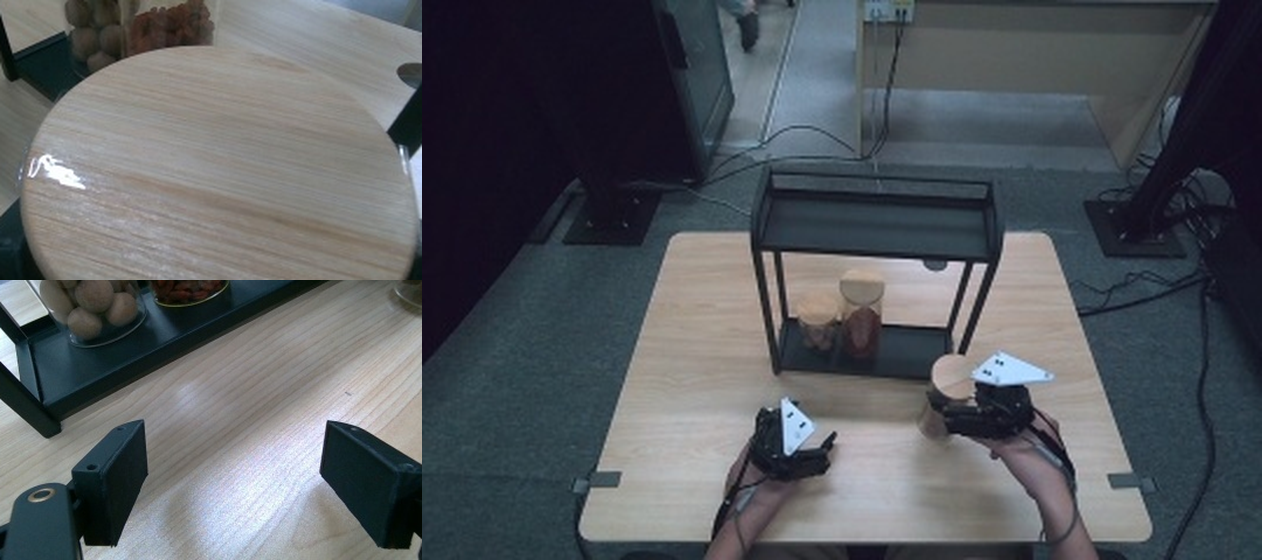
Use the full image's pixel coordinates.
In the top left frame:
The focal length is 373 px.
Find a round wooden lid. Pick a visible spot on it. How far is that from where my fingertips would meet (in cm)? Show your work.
Where the fingertips would meet: pixel (194, 197), depth ≈ 11.2 cm
Round wooden lid: pixel (217, 202), depth ≈ 6.7 cm
Forward = object depth − fingertip depth = 6.7 − 11.2 = -4.5 cm
Right of the fingertips ≈ 0.1 cm
Down from the fingertips ≈ -0.2 cm
Total distance = √(forward² + right² + down²) = √((-4.5)² + 0.1² + (-0.2)²) = 4.5 cm
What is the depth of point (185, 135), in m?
0.076
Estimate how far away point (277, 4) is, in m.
0.432
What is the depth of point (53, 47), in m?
0.325
